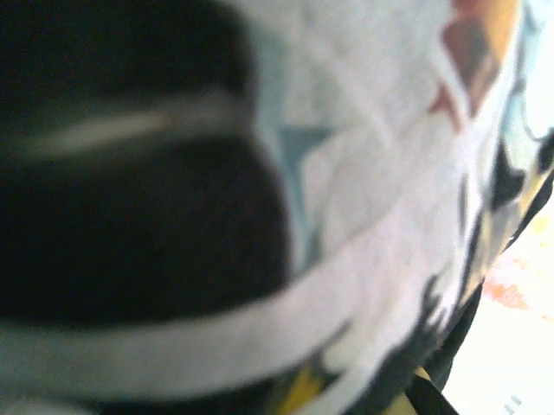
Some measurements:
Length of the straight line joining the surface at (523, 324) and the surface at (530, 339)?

0.9in

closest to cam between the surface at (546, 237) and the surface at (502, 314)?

the surface at (546, 237)

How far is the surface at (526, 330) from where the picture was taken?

18.5in

